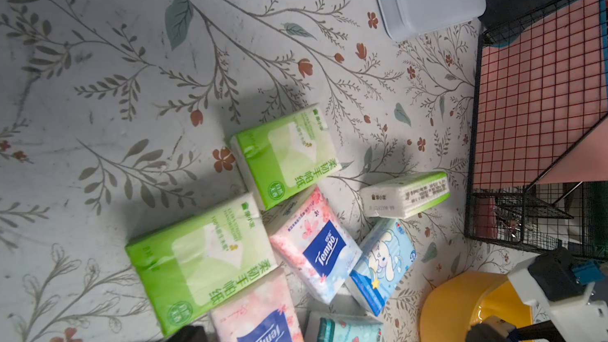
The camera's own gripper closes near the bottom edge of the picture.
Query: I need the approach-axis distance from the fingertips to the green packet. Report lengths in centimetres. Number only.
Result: 6.2
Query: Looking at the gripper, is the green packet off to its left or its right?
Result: left
